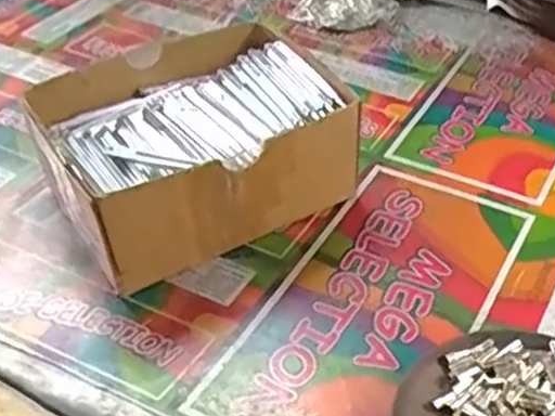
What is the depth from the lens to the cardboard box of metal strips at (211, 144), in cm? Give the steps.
Edges: (61, 209), (347, 89)
Physical size across the line of sight ≈ 18.2 cm
Size in the image = sqrt((347 - 61)^2 + (209 - 89)^2) = 310 px
Focal length ≈ 750 px
Depth = focal length * physical size / size in the image = 750 * 18.2 / 310 = 44.0 cm
